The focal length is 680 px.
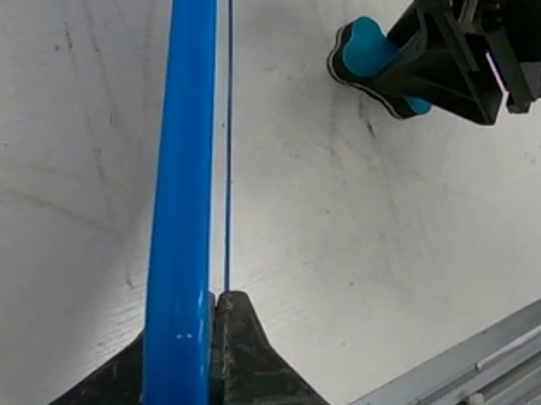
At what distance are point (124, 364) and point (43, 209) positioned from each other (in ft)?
0.831

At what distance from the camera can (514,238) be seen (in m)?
0.499

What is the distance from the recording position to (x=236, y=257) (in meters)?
0.385

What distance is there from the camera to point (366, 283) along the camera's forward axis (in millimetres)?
430

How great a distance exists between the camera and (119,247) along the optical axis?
35.2 cm

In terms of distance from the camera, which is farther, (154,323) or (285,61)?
(285,61)

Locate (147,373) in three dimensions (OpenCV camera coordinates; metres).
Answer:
(-0.012, 0.016, 0.063)

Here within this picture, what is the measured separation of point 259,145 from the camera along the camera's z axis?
398mm

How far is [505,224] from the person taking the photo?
49.6 cm

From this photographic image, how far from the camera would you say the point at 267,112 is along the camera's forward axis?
1.325ft

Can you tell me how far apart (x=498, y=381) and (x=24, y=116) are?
36.3 cm

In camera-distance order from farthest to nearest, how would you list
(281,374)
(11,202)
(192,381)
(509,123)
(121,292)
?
(509,123), (121,292), (11,202), (281,374), (192,381)

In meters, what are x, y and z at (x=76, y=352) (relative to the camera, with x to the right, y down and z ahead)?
(-0.098, 0.076, 0.336)

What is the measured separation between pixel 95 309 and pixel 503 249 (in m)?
0.299

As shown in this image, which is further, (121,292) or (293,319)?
(293,319)

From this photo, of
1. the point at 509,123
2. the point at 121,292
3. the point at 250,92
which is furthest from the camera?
the point at 509,123

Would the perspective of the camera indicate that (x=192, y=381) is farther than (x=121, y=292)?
No

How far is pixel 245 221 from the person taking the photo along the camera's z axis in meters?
0.390

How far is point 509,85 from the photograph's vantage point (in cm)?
34.4

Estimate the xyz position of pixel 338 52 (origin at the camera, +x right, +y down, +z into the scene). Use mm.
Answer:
(41, -91, 418)

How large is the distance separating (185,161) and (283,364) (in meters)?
0.040

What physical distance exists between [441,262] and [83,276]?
0.799ft

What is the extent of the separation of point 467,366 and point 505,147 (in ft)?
0.525
